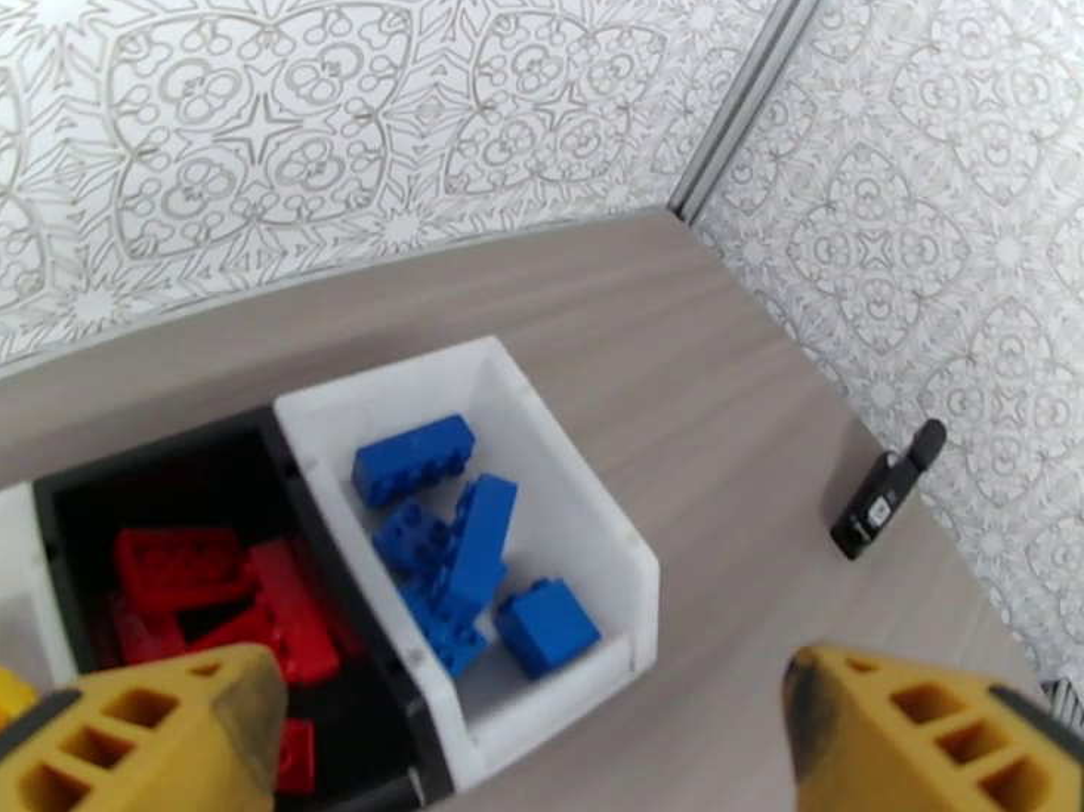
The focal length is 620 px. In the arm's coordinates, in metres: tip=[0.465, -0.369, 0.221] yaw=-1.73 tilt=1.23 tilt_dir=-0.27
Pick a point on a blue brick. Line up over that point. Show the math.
Blue brick: pixel (391, 468)
Spot straight below the gripper: (399, 773)
Offset right in the image: about -0.017 m
Offset up in the image: about 0.149 m
Image right, in the arm's axes = (cos(yaw), sin(yaw)) = (cos(-1.73), sin(-1.73)) = (-0.159, -0.987)
Image up, in the arm's axes = (-sin(yaw), cos(yaw)) = (0.987, -0.159)
Move = offset right * image right + offset up * image up = -0.017 * (-0.159, -0.987) + 0.149 * (0.987, -0.159) = (0.150, -0.007) m
Goal = tip + move = (0.465, -0.369) + (0.150, -0.007) = (0.615, -0.376) m
Length of the move = sqrt(0.150^2 + (-0.007)^2) = 0.150 m
Lined up already (within 0.02 m)? 0.150 >= 0.02, so no
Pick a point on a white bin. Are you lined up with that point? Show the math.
White bin: pixel (573, 533)
Spot straight below the gripper: (399, 773)
Offset right in the image: about 0.073 m
Offset up in the image: about 0.121 m
Image right, in the arm's axes = (cos(yaw), sin(yaw)) = (cos(-1.73), sin(-1.73)) = (-0.159, -0.987)
Image up, in the arm's axes = (-sin(yaw), cos(yaw)) = (0.987, -0.159)
Move = offset right * image right + offset up * image up = 0.073 * (-0.159, -0.987) + 0.121 * (0.987, -0.159) = (0.108, -0.091) m
Goal = tip + move = (0.465, -0.369) + (0.108, -0.091) = (0.573, -0.460) m
Length of the move = sqrt(0.108^2 + (-0.091)^2) = 0.141 m
Lined up (within 0.02 m)? 0.141 >= 0.02, so no
